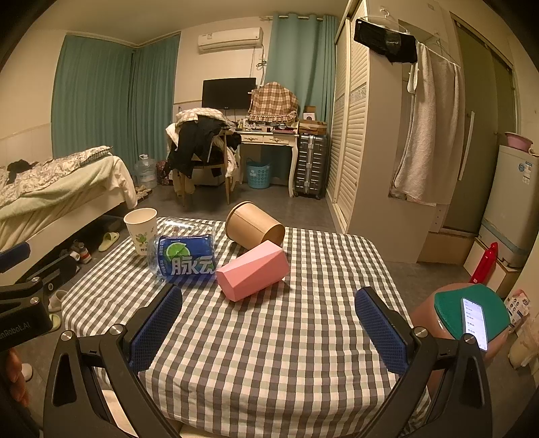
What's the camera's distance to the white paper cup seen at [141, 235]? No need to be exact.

About 333 mm

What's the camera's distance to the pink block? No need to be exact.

About 284 mm

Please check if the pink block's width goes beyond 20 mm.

Yes

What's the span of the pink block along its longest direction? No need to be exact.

About 104 mm

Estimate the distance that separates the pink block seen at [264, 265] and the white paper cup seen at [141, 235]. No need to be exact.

About 239 mm

